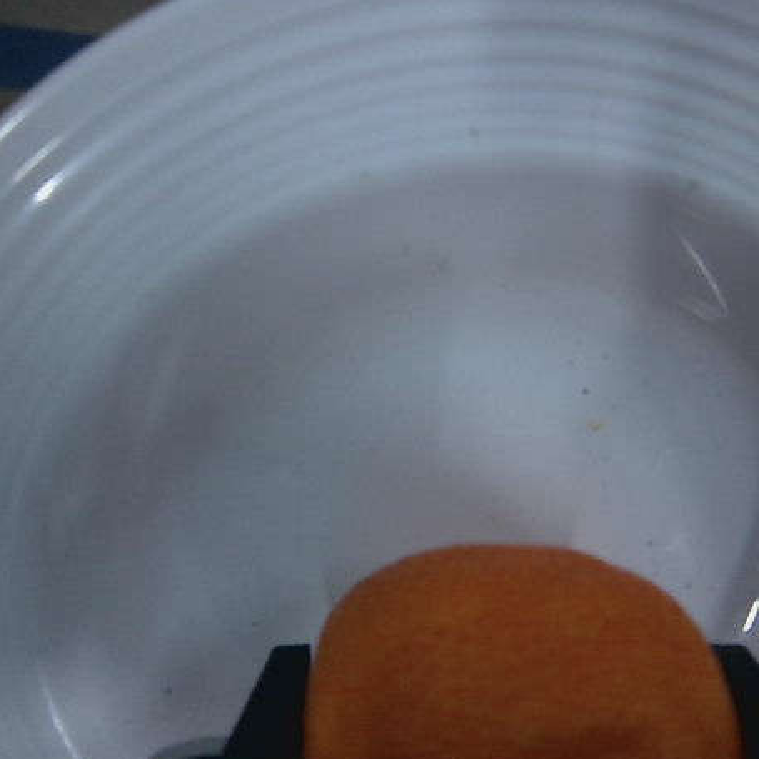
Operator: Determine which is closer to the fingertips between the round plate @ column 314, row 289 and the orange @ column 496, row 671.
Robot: That's the orange.
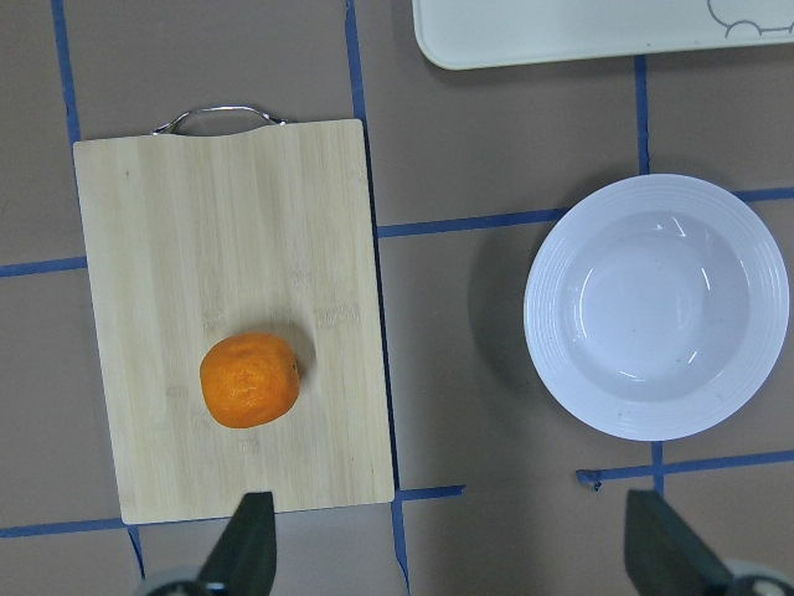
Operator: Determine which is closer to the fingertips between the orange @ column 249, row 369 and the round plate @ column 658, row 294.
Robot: That's the orange.
